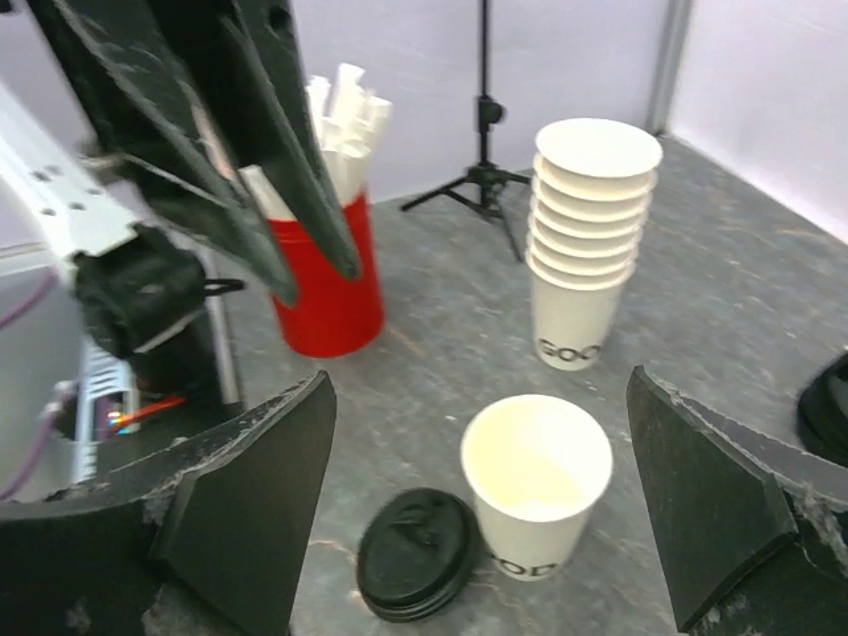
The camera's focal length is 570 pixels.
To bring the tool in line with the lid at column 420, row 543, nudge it left.
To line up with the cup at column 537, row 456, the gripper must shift right.
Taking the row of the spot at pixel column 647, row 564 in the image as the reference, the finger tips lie above it.
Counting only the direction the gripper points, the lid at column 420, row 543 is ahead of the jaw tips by 4.7 centimetres.
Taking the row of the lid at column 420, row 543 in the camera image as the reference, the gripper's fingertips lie above it.
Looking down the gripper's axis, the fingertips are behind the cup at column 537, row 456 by 9.3 centimetres.
